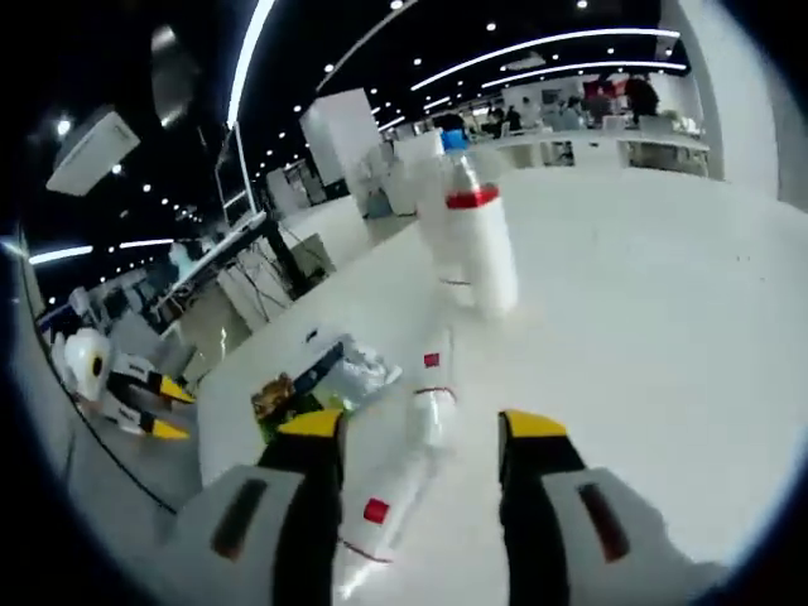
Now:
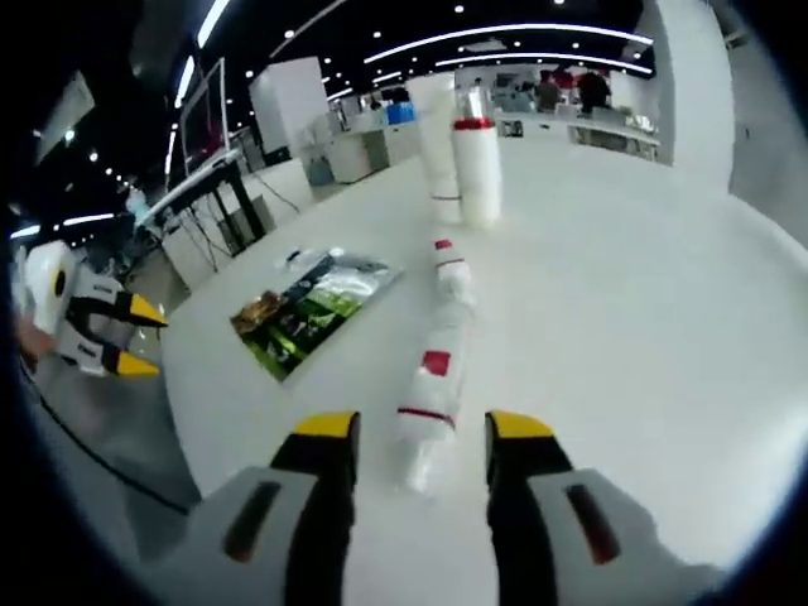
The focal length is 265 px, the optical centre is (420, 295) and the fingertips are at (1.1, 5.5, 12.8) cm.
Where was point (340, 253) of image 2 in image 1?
[348, 342]
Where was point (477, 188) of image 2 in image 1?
[486, 273]
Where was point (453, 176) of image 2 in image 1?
[458, 260]
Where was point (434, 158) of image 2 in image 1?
[436, 242]
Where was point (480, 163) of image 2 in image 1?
[486, 244]
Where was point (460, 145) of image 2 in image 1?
[461, 227]
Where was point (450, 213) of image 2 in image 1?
[463, 296]
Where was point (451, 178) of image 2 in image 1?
[456, 263]
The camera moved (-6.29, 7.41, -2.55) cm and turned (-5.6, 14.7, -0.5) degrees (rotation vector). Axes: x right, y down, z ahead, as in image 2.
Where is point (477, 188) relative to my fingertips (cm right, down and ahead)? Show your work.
In image 1: (486, 273)
Lens distortion: too large to triangulate
Depth by eye: about 26.0 cm
Right of the camera: about 6.1 cm
Down from the camera: about -11.4 cm
Offset = (right, down, depth) - fingertips = (6.1, -11.4, 26.0) - (1.1, 5.5, 12.8) = (5.0, -16.9, 13.2) cm
Between the fingers? no
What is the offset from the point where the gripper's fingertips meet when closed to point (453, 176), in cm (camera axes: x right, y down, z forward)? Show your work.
In image 1: (458, 260)
Lens distortion: small
Corrected for the turn = (458, 260) rotated by (5.6, -14.7, 0.5) degrees = (390, 233)
Disparity in x = 390 - 453 = -63 px
Pixels from centre = 390 - 420 = -30 px
Depth = (focal length * move right - pixels from centre * move ahead) / disparity = (265 * (-6.29) - (-30) * (-2.55)) / (-63) = (-1666.85 - 76.5) / (-63) = -1743.35 / (-63) = 27.7 cm
Right of the camera: about 3.8 cm
Down from the camera: about -13.6 cm
Offset = (right, down, depth) - fingertips = (3.8, -13.6, 27.7) - (1.1, 5.5, 12.8) = (2.7, -19.1, 14.9) cm
Between the fingers? no
